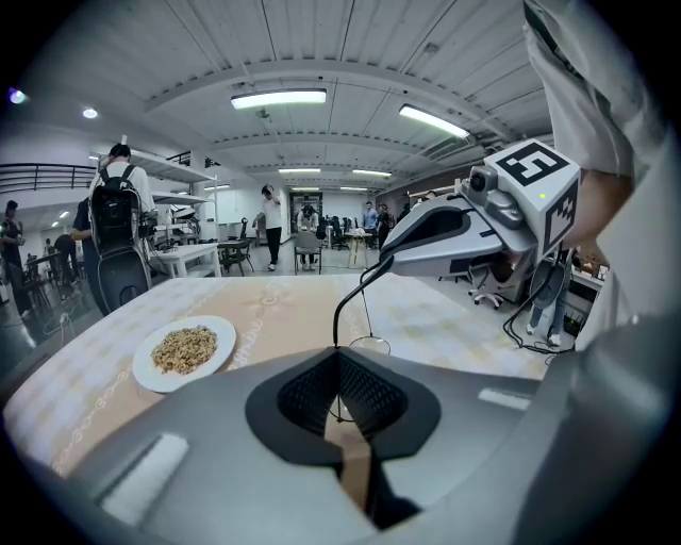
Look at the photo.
The real-world distance between the table at (457,318) and pixel (346,181) is approximately 5.40 metres.
Compared with the table at (457,318), pixel (462,149) is farther from the lens by 2.08 metres.
The distance from pixel (337,150) to pixel (309,331) is 4.66 metres.
